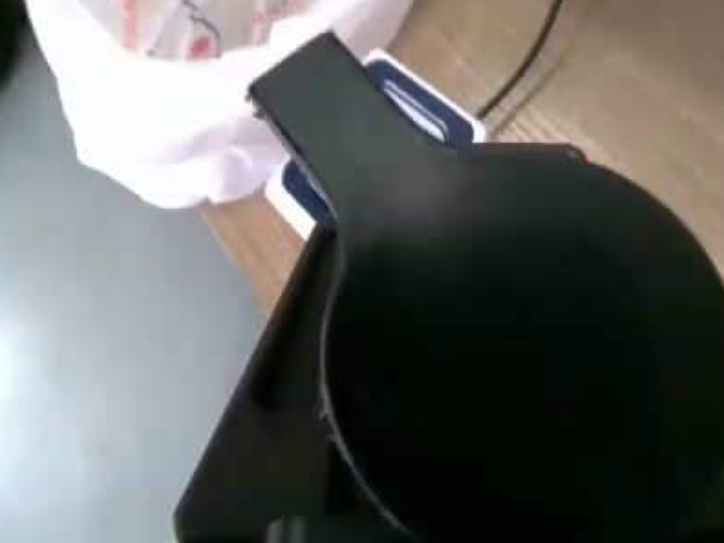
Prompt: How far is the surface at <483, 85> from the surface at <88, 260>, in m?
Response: 1.32

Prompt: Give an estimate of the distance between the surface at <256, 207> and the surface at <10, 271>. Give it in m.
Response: 1.42

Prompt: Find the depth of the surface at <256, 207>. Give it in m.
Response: 0.41

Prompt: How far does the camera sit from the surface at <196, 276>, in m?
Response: 1.33

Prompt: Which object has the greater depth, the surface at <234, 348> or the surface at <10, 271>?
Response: surface at <10, 271>

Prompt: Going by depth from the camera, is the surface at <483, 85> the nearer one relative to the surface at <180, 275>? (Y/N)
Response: Y

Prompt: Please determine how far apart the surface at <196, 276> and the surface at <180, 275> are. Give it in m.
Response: 0.04

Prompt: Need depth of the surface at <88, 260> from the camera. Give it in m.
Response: 1.47

